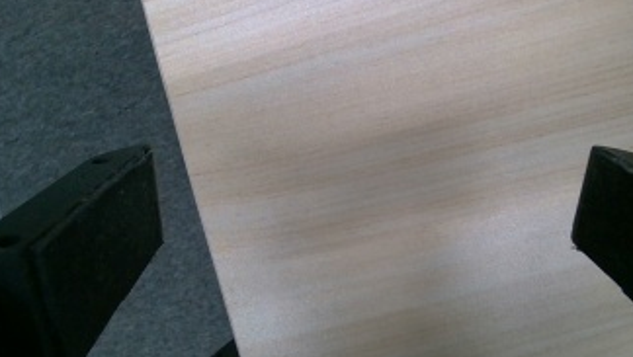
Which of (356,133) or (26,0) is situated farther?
(26,0)

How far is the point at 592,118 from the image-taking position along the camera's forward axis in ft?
0.396

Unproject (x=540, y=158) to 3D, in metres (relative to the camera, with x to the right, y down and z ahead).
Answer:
(0.067, -0.006, 0.123)

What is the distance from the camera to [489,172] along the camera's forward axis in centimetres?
12.5

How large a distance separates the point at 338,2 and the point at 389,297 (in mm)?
91

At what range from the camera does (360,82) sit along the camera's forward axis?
0.127 metres

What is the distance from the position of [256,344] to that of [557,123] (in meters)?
0.115

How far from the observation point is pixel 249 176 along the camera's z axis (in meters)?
0.133

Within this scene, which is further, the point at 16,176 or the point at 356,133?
the point at 16,176

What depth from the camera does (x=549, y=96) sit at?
0.121m

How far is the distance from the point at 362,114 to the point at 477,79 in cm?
3.6

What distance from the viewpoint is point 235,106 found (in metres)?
0.132

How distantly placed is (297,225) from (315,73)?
0.047m

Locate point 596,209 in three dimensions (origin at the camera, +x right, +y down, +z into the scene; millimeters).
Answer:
(58, 7, 85)

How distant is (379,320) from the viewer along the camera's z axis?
0.435 ft

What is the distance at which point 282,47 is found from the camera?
128mm

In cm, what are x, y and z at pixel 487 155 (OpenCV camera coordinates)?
(5.1, -0.7, 12.5)

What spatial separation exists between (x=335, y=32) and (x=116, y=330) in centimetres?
87.7

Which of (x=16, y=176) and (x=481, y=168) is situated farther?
(x=16, y=176)

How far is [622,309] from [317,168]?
10.2 centimetres

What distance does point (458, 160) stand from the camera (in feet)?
0.413
